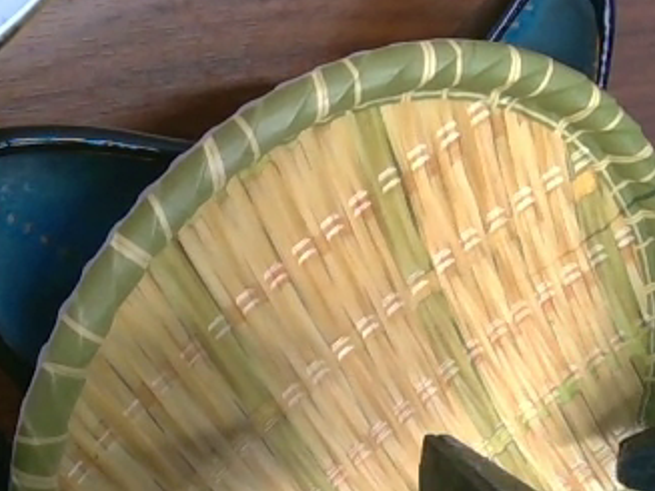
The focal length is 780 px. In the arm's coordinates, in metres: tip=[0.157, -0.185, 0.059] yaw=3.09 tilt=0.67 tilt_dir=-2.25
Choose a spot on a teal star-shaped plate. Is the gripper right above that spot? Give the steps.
Teal star-shaped plate: at (13, 225)
Going straight down, the gripper lands at: (190, 426)
Gap right in the image ≈ -0.031 m
Gap up in the image ≈ 0.043 m
Image right, in the arm's axes = (cos(yaw), sin(yaw)) = (cos(3.09), sin(3.09)) = (-0.999, 0.052)
Image up, in the arm's axes = (-sin(yaw), cos(yaw)) = (-0.052, -0.999)
Move = gap right × image right + gap up × image up = -0.031 × (-0.999, 0.052) + 0.043 × (-0.052, -0.999) = (0.029, -0.045) m
Target = tip + move = (0.157, -0.185) + (0.029, -0.045) = (0.186, -0.230) m
Distance to move = √(0.029² + (-0.045)²) = 0.054 m
Lined up (within 0.02 m)? 0.054 ≥ 0.02, so no
